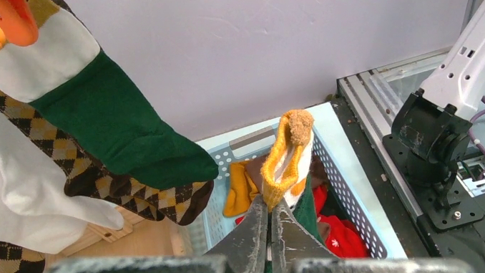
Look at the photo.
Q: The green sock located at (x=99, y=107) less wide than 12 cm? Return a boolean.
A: True
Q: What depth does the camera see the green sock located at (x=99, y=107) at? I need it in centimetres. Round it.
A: I'd say 25 cm.
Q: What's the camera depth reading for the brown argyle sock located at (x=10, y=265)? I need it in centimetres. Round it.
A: About 40 cm from the camera.
